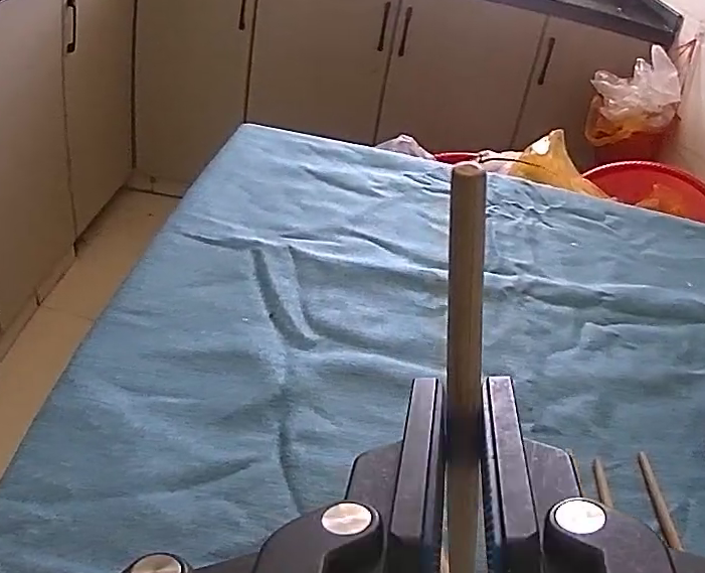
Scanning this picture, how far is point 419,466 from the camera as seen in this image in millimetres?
95

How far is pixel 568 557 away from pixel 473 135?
159.2cm

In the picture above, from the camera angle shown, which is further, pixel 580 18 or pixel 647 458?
pixel 580 18

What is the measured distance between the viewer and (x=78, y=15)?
1.229 meters

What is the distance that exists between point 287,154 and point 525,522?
584 mm

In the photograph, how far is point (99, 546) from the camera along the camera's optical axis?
0.282m

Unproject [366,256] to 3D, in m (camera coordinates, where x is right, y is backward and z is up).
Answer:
(0.012, -0.515, 0.025)

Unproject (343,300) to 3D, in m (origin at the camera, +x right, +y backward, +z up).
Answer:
(-0.007, -0.468, -0.011)

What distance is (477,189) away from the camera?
3.97 inches

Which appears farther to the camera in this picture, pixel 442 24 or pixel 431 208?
pixel 442 24

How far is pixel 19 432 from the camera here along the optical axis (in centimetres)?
111.9

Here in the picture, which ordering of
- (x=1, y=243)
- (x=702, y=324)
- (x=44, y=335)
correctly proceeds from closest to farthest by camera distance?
(x=702, y=324) < (x=1, y=243) < (x=44, y=335)

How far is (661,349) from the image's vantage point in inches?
18.32

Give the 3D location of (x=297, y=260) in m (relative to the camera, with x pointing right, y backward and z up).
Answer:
(-0.045, -0.497, 0.021)

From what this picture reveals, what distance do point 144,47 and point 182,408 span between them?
1.480 metres

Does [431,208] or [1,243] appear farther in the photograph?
[1,243]

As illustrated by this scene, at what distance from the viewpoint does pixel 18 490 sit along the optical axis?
0.294 meters

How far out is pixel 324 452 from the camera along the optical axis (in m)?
0.355

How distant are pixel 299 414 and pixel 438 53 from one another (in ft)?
4.252

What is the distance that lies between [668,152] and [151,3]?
1.390 metres

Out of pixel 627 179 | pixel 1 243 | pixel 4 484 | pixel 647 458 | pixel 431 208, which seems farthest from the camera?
pixel 1 243

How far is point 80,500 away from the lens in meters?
0.300

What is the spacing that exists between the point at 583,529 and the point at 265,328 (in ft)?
1.205
